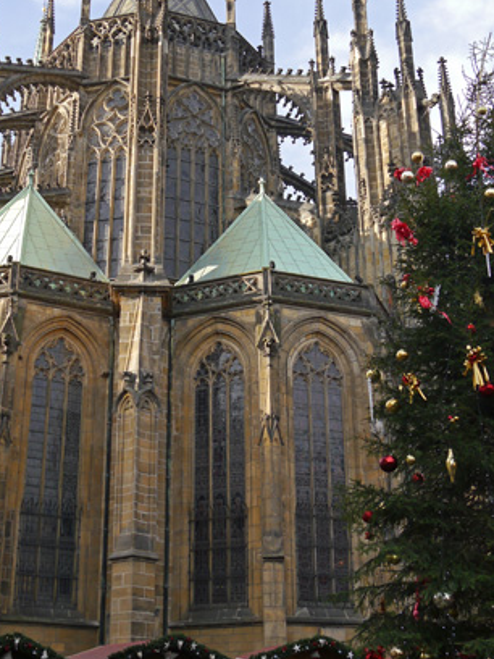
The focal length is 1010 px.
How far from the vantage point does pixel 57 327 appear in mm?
25706

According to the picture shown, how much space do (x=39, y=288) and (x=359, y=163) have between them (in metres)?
11.0

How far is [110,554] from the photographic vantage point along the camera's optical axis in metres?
23.1

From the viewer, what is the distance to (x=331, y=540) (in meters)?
24.5

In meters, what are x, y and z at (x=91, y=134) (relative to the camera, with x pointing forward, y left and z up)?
(33.70, 5.25, 6.57)

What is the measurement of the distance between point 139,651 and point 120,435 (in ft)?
21.8

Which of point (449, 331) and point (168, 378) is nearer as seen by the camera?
point (449, 331)

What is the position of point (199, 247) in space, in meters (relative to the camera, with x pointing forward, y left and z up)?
(32.56, 1.54, 2.64)

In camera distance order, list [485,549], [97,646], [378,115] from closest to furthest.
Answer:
1. [485,549]
2. [97,646]
3. [378,115]

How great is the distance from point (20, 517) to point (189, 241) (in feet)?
39.4

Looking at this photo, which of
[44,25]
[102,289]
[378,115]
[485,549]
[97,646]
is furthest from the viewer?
[44,25]

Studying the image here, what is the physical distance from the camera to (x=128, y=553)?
22.7m

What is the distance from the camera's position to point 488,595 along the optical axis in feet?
39.4

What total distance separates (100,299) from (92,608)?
7834 millimetres

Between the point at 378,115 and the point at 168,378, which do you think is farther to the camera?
the point at 378,115

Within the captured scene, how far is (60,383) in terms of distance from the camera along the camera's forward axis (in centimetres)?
2545

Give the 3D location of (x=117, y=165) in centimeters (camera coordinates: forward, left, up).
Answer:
(3301, 428, 541)

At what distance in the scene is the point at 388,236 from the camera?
29232 millimetres

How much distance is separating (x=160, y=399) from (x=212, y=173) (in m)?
11.5

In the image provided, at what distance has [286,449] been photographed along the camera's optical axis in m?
24.9

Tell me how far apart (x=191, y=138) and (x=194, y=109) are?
117cm

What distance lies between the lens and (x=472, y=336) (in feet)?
42.3

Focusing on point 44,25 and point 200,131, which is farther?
point 44,25
